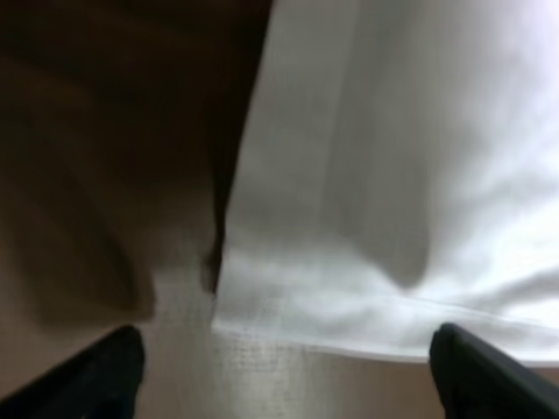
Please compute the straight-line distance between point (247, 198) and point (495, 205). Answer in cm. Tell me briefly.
Point (247, 198) and point (495, 205) are 7.9 cm apart.
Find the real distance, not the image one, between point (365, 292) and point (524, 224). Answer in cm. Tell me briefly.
The straight-line distance between point (365, 292) and point (524, 224) is 5.9 cm.
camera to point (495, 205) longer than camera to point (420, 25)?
yes
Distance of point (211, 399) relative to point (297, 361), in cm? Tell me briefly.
As the crow flies, point (297, 361) to point (211, 399) is 3.1 cm.
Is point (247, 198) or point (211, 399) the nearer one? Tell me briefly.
Of point (247, 198) and point (211, 399), the one in front from the camera's view is point (247, 198).
